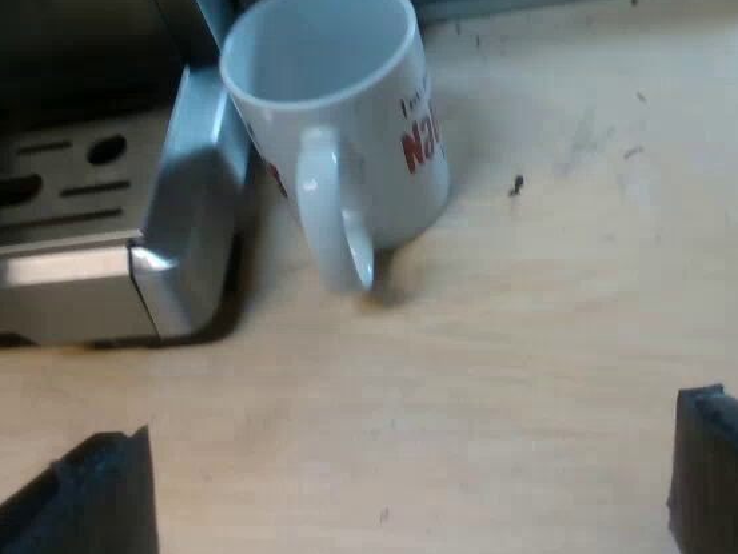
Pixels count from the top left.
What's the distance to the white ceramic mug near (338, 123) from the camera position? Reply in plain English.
The white ceramic mug near (338, 123) lies at roughly 311mm from the camera.
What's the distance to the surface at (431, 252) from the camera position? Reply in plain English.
The surface at (431, 252) lies at roughly 370mm from the camera.
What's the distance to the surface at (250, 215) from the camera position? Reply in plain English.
The surface at (250, 215) lies at roughly 411mm from the camera.
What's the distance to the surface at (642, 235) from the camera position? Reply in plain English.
The surface at (642, 235) lies at roughly 349mm from the camera.
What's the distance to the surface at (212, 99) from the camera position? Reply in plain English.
The surface at (212, 99) lies at roughly 388mm from the camera.
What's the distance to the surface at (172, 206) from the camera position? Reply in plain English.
The surface at (172, 206) lies at roughly 350mm from the camera.
